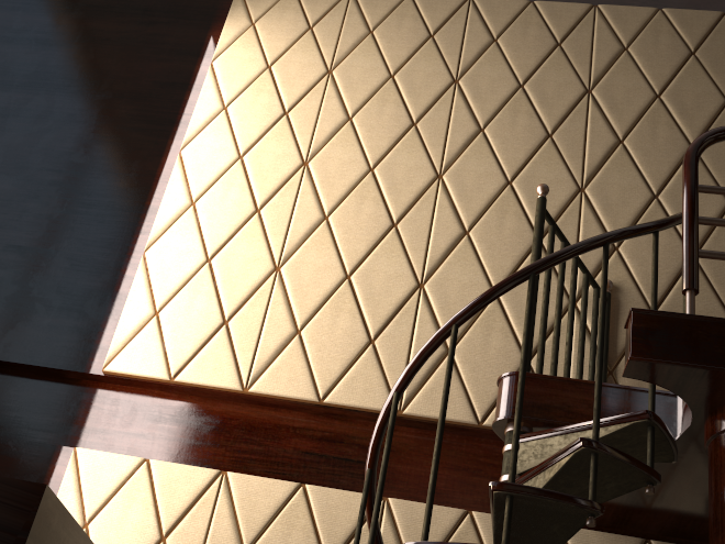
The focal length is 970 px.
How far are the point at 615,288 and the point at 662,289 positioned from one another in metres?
0.18

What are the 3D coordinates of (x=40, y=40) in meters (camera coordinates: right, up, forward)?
(-1.68, 1.21, 5.03)

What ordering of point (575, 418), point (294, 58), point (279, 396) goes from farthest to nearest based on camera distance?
point (294, 58), point (279, 396), point (575, 418)

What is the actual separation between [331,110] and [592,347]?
1703 mm

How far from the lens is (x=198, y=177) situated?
14.4 ft

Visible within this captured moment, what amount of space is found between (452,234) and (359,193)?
0.45 meters

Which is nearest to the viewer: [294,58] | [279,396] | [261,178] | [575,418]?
[575,418]

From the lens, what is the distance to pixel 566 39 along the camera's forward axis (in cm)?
480

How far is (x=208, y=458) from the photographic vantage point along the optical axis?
3.70 metres

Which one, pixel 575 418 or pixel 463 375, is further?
pixel 463 375

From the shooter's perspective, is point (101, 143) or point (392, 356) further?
point (101, 143)

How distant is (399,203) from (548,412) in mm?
1531

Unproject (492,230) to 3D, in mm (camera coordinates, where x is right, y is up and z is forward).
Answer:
(542, 173, 4152)

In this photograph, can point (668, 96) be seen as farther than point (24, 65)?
No

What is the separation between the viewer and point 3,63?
4.94 m

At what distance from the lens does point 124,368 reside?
3.83 meters

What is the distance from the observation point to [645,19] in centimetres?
484

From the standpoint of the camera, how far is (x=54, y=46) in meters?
4.99

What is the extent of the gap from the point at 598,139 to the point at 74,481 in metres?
2.66

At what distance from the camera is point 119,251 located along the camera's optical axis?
4.21 meters

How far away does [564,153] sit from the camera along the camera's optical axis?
4.39 metres

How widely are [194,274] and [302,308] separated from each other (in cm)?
51

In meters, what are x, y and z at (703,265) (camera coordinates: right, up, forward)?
(1.36, 0.02, 4.01)
